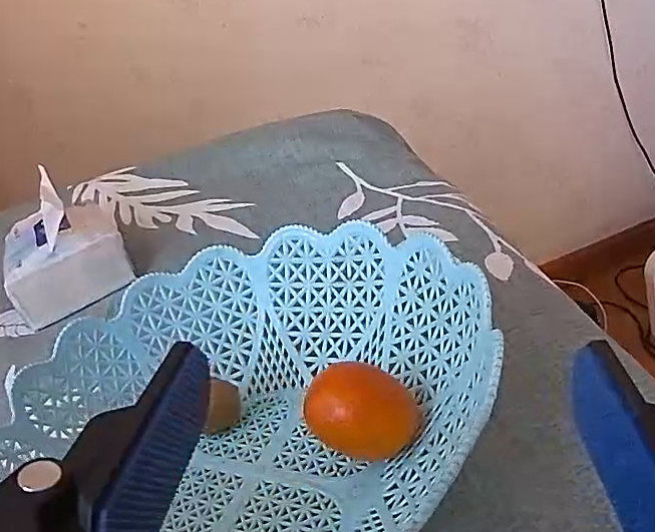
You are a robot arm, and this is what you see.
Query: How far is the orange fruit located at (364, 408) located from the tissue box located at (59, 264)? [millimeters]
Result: 285
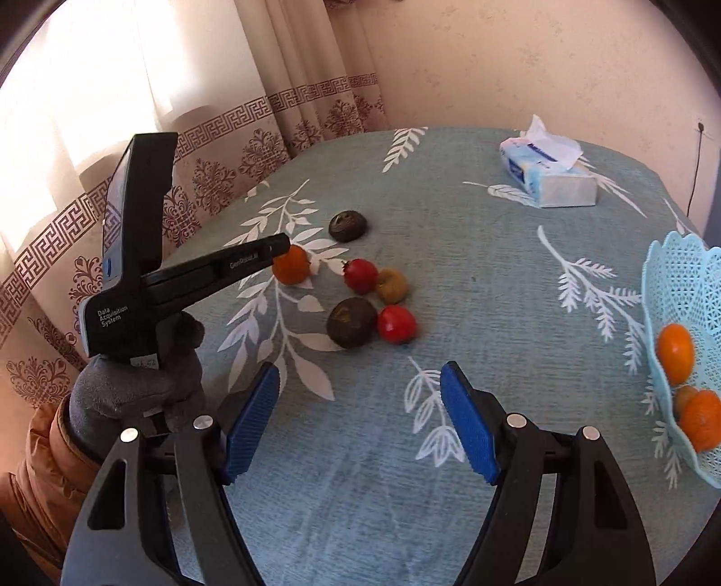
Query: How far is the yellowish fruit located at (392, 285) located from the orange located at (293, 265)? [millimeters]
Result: 95
